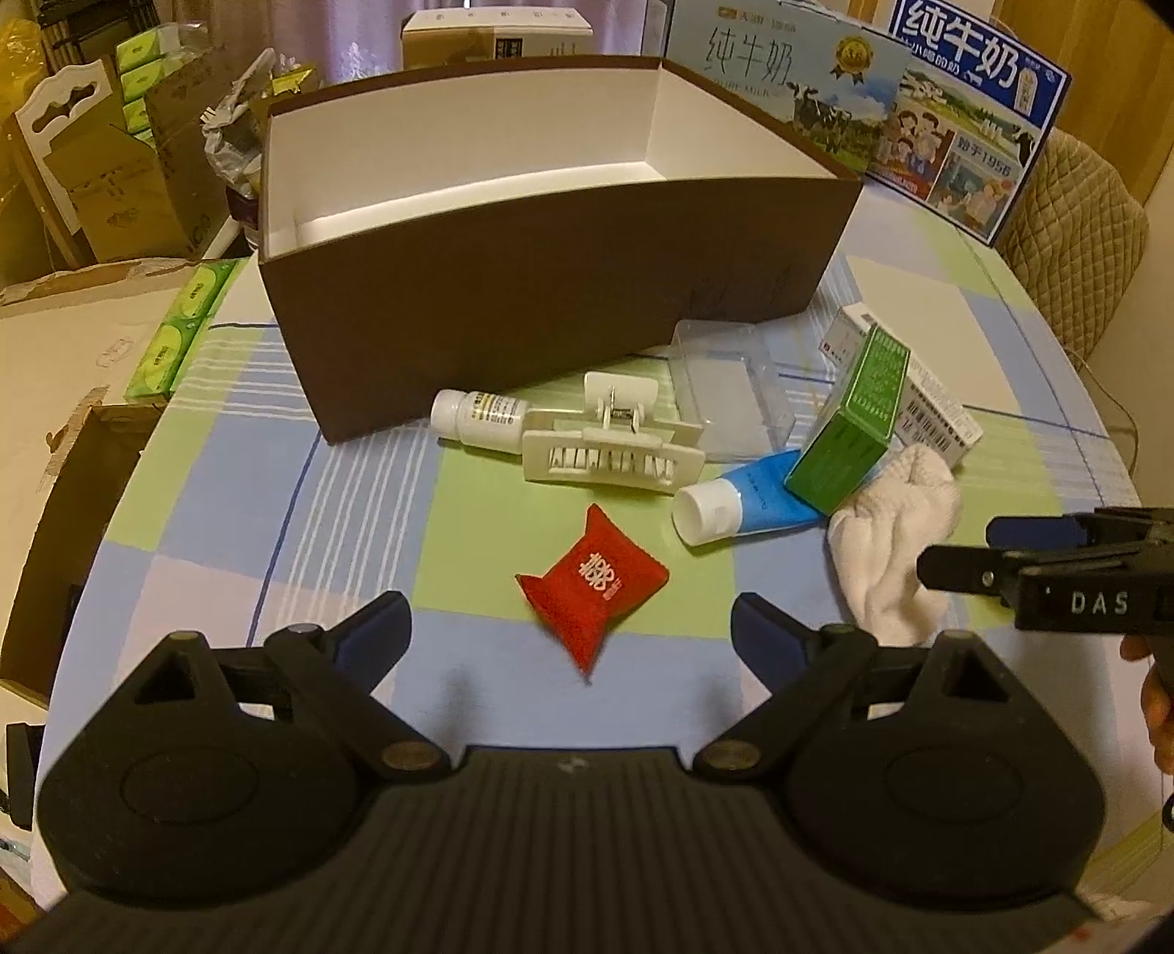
Q: Where would you grab the brown box at (x=140, y=203), its right or left side, to pull it out toward the nearest side edge of the image?
A: Left
Q: If the robot was trying to centre the brown box at (x=140, y=203), did its aim overshoot to the left?
A: No
